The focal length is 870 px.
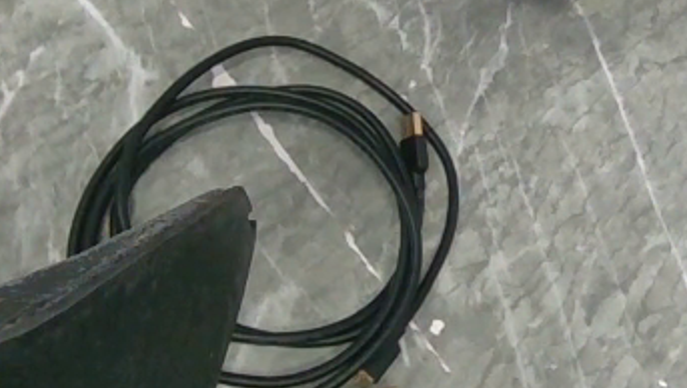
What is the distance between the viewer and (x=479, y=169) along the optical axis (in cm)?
45.2

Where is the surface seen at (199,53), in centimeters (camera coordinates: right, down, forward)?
(-7.0, -7.2, 45.6)

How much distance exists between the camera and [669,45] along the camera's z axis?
50.1 cm

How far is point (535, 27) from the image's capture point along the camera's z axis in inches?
19.37

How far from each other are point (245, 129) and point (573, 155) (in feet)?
0.570

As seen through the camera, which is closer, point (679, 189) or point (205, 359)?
point (205, 359)

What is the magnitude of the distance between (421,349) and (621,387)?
0.335 ft

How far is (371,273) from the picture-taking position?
0.425 metres

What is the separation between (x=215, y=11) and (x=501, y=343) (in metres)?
0.224

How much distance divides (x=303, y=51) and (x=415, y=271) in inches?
5.17

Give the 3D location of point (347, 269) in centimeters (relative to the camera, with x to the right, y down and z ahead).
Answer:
(0.4, 3.5, 42.4)

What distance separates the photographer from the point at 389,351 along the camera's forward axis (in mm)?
409

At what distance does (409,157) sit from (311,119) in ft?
0.173

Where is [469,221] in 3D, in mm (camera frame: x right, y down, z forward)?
(65, 14, 442)

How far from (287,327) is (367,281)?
4.2 centimetres

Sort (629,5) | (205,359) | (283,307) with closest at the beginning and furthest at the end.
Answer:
(205,359) < (283,307) < (629,5)

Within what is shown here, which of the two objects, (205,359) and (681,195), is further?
(681,195)

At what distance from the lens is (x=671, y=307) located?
43.7cm

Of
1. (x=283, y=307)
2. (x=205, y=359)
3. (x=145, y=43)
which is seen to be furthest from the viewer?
(x=145, y=43)

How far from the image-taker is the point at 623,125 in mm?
475

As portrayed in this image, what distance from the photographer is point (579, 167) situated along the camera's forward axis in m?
0.461

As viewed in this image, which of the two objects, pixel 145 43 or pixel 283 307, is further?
pixel 145 43

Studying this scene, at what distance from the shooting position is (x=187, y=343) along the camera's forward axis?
0.438 feet
